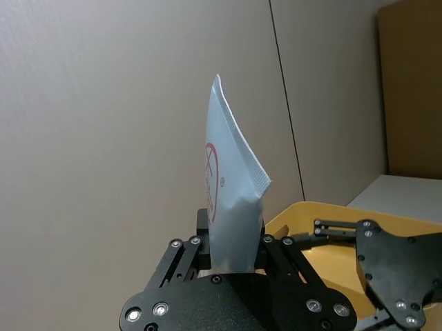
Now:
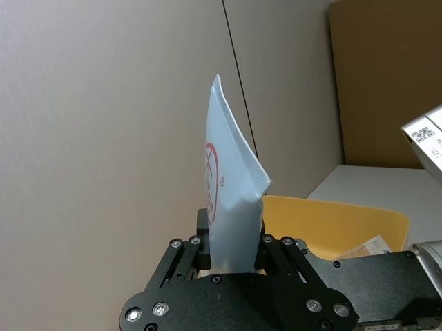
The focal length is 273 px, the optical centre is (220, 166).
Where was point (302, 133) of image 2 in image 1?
[344, 140]
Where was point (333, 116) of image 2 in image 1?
[378, 123]
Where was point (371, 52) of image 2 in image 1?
[424, 57]
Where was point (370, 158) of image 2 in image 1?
[417, 169]
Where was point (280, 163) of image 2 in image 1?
[320, 170]
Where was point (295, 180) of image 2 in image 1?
[335, 187]
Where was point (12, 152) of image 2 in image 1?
[80, 149]
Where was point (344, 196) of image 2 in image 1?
[387, 206]
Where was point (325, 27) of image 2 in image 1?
[373, 31]
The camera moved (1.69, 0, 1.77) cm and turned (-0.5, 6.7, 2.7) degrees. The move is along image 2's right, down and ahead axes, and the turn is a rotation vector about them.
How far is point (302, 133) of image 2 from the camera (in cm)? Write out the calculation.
In image 1: (344, 140)
Lens distortion: small
With the camera's turn undone = (344, 140) rotated by (0.5, -6.7, -2.7) degrees = (306, 134)
Shift in x = 306 - 302 = 4 px, too small to triangulate
Estimated depth ≈ 76.7 cm
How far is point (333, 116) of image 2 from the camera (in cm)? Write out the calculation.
In image 1: (378, 123)
Lens distortion: small
With the camera's turn undone = (378, 123) rotated by (0.5, -6.7, -2.7) degrees = (336, 117)
Shift in x = 336 - 333 = 3 px, too small to triangulate
Estimated depth ≈ 90.6 cm
